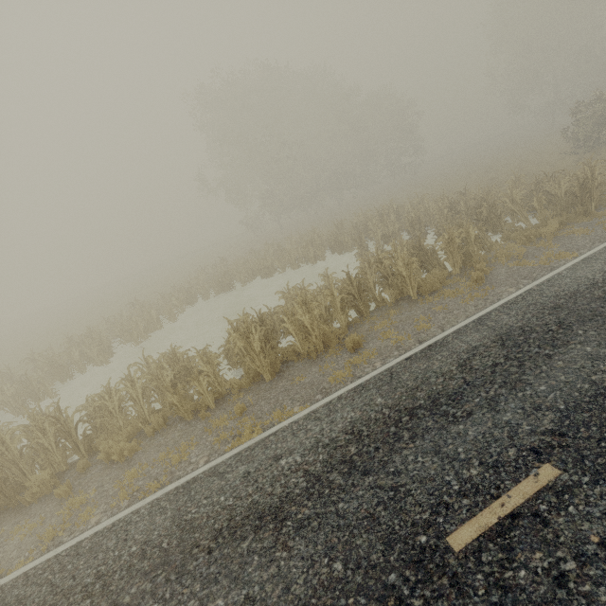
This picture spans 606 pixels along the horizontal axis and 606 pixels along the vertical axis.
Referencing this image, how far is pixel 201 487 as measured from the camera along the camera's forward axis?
589 centimetres

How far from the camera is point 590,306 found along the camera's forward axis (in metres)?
6.69

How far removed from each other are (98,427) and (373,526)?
27.6 feet

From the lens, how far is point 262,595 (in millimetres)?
3857

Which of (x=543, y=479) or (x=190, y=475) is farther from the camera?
(x=190, y=475)

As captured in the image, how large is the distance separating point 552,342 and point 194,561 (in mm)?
7492

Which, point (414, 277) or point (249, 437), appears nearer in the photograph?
point (249, 437)

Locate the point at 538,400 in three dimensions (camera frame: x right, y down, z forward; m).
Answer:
(3.90, 1.61, 5.02)

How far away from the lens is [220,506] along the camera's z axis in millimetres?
5316

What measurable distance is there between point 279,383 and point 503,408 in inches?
208

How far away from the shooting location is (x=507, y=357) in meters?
6.14

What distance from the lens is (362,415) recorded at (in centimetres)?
611

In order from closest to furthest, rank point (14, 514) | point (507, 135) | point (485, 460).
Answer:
point (485, 460) → point (14, 514) → point (507, 135)

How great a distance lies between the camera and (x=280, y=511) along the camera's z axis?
189 inches

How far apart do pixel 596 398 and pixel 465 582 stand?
3.48 metres

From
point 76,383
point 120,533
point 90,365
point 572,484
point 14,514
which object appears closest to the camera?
point 572,484

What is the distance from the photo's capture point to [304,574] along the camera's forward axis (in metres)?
3.91

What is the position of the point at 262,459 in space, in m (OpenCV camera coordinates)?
(-0.79, 3.09, 5.97)

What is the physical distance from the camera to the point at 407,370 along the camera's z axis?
690 cm

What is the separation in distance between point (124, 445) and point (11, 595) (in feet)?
9.86

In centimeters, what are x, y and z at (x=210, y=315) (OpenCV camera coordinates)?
(-597, 83, 1958)

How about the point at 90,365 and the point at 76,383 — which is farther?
the point at 90,365
